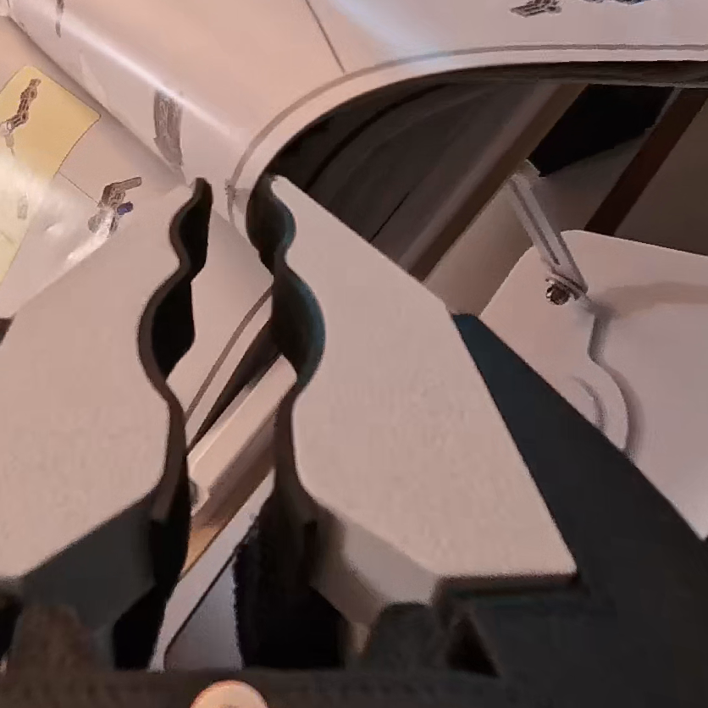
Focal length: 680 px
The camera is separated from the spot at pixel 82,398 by 3 inches.
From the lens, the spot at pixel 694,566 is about 3 inches away.
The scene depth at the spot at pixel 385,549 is 3 inches.
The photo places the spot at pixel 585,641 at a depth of 3 inches.
